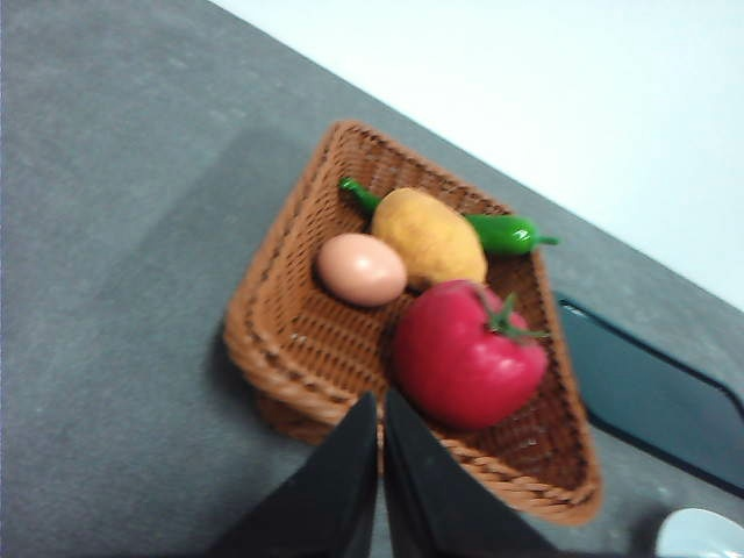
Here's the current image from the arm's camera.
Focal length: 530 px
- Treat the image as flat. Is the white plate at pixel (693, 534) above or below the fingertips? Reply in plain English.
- The white plate at pixel (693, 534) appears below the fingertips in the image.
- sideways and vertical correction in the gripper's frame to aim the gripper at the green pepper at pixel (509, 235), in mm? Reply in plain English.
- In the end effector's frame, pointing the fingers straight at the green pepper at pixel (509, 235) calls for a shift of 100 millimeters to the right and 41 millimeters down.
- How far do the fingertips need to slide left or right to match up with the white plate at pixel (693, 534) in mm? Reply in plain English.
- Around 211 millimeters to the right.
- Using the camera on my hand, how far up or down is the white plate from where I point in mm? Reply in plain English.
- Roughly 216 millimeters down.
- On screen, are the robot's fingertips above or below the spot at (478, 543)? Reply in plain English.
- In the 2D image, the robot's fingertips are above the spot at (478, 543).
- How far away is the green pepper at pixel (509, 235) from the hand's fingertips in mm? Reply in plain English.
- Estimated at 313 millimeters.
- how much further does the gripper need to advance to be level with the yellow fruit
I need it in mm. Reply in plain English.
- I'd say 236 millimeters.
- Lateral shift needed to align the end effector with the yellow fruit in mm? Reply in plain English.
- Roughly 37 millimeters to the right for the yellow fruit.
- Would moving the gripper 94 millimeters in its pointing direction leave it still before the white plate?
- yes
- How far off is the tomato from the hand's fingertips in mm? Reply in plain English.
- Looks like 149 millimeters.
